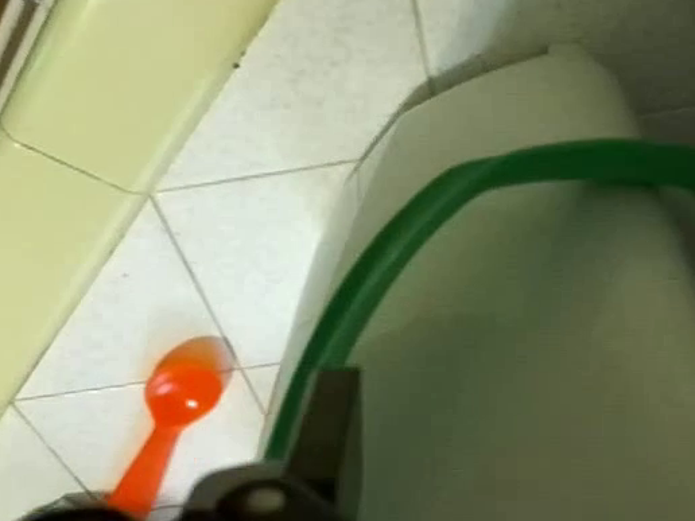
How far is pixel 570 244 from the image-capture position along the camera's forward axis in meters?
0.23

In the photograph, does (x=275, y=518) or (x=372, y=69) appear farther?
(x=372, y=69)

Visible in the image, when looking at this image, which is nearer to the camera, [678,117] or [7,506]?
[678,117]

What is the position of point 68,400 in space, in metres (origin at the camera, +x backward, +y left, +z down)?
(-0.467, 0.128, 0.065)

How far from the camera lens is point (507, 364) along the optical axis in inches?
8.56

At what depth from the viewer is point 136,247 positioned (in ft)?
1.29

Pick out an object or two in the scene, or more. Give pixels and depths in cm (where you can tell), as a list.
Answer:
- green handle (606,164): 23.4 cm
- bin (565,444)

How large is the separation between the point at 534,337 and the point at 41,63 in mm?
195

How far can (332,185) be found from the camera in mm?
369

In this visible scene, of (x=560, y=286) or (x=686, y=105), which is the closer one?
(x=560, y=286)

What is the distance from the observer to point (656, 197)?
0.783ft

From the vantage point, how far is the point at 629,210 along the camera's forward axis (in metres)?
0.23

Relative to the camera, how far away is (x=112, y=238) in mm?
387

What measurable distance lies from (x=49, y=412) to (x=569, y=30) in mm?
299

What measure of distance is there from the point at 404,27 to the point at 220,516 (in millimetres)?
234

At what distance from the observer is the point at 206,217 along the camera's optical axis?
1.250 ft

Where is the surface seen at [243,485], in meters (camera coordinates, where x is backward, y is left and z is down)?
(-0.117, 0.012, 0.027)

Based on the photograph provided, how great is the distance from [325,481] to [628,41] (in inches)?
9.52
